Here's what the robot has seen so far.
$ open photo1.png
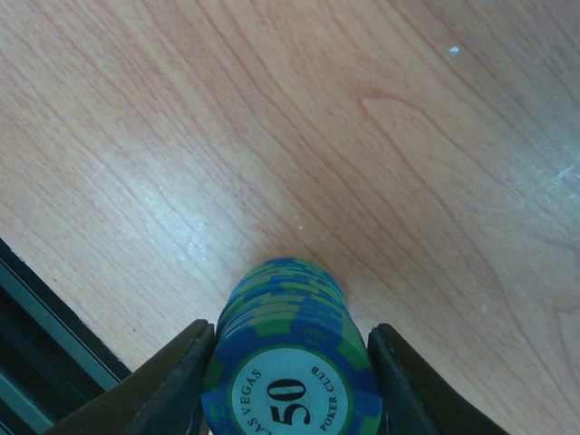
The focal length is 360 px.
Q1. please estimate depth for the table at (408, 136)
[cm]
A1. 11.0

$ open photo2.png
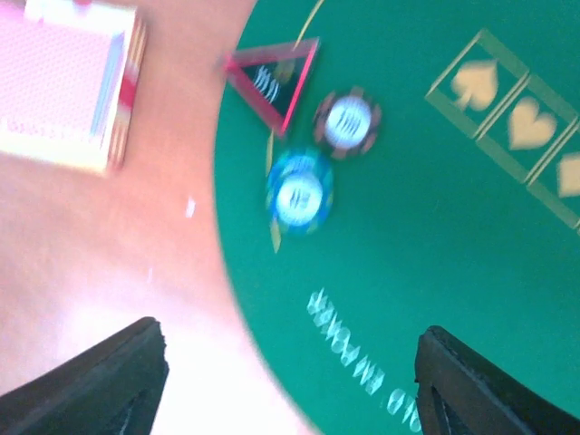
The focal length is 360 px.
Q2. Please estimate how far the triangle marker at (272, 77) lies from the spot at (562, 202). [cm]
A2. 20.8

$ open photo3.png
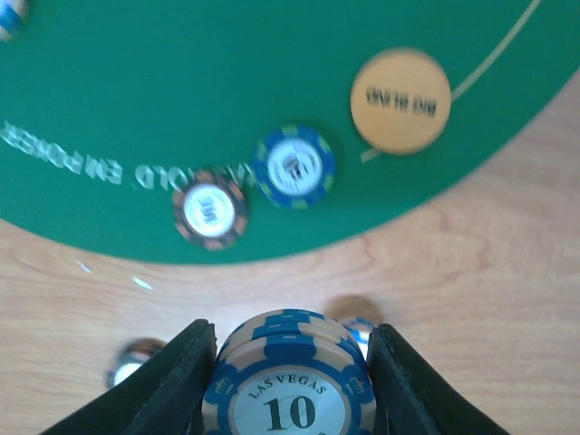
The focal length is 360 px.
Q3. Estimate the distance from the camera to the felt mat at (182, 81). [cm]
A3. 18.7

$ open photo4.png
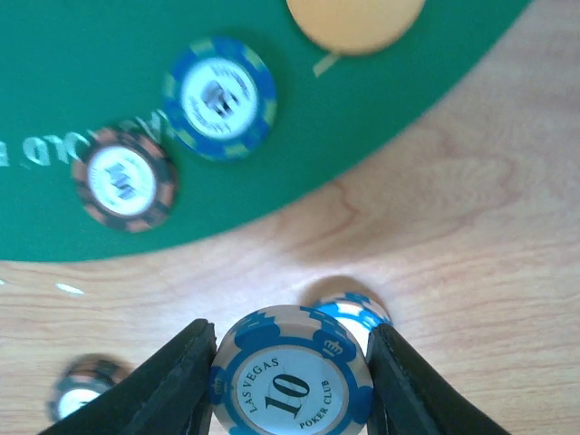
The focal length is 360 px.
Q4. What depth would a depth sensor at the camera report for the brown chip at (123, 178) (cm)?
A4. 13.7

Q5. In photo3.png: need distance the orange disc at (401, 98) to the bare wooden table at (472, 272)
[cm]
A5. 9.9

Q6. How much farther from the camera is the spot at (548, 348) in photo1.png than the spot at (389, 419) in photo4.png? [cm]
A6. 4.2

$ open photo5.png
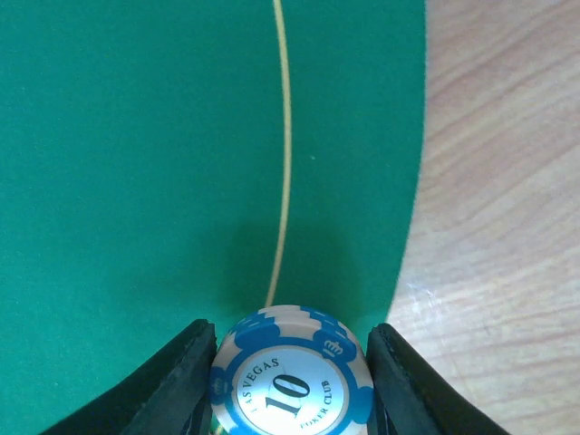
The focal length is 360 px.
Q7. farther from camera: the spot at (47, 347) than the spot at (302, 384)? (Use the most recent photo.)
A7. Yes

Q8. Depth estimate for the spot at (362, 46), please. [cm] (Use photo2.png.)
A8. 23.5

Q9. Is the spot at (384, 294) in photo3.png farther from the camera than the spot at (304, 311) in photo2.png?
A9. No

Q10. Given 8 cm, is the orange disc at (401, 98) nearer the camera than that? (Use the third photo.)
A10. No

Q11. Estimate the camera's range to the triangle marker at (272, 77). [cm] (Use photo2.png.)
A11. 22.1

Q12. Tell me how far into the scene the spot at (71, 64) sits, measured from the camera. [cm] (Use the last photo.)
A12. 9.1

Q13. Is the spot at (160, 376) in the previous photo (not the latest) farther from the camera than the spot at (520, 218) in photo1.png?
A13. No

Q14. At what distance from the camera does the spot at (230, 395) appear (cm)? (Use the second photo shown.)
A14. 22.3

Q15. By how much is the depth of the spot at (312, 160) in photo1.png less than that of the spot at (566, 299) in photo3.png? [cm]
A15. 7.4

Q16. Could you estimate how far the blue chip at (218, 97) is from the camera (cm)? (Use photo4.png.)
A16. 12.4

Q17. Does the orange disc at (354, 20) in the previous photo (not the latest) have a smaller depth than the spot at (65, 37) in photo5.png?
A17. No

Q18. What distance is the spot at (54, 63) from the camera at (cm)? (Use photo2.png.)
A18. 19.7

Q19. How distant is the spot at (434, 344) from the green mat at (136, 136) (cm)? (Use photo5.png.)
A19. 10.7

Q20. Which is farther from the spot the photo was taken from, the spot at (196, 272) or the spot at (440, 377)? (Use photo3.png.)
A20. spot at (196, 272)

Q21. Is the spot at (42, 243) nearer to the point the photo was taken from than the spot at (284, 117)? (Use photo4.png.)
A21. No

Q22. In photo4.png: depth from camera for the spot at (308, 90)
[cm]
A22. 13.0

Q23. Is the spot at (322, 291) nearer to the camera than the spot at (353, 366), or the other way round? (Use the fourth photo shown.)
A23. spot at (353, 366)

